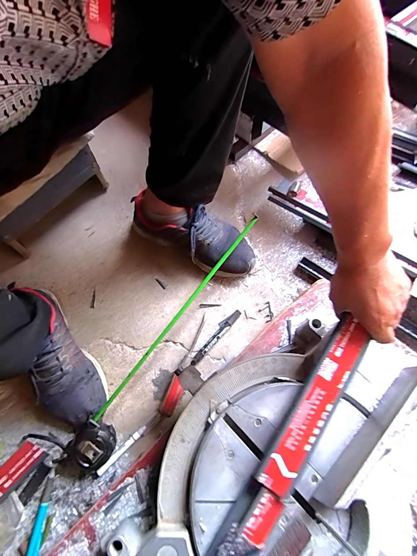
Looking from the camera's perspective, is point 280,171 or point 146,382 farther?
point 280,171

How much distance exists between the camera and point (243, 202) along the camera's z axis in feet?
2.252

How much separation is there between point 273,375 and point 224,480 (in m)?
0.157

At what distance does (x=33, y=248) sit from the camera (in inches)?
25.78

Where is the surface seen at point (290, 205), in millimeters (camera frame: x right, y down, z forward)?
(178, -157, 635)

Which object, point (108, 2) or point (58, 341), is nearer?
point (108, 2)

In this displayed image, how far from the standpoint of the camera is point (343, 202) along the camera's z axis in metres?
0.319

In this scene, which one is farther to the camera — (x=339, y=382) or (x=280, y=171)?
(x=280, y=171)

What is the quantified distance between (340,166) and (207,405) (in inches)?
14.29

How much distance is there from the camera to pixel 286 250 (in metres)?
0.640

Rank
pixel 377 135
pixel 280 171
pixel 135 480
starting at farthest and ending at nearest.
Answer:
pixel 280 171, pixel 135 480, pixel 377 135

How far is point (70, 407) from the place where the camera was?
1.613 ft

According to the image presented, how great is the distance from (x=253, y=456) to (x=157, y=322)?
29.2 cm

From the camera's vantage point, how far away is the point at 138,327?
584 mm

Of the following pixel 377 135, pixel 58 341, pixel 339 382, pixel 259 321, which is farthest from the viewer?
pixel 259 321

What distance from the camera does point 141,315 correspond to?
0.594m

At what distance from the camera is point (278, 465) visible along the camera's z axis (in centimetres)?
36.6

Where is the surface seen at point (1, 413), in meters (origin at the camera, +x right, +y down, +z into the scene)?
(-0.358, 0.234, 0.508)

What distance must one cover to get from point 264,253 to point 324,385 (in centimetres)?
31.9

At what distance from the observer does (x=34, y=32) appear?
0.619 ft

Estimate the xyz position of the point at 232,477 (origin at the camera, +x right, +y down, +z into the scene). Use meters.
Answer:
(0.031, 0.266, 0.391)

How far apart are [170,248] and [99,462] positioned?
0.406 m

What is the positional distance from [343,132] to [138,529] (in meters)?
0.560
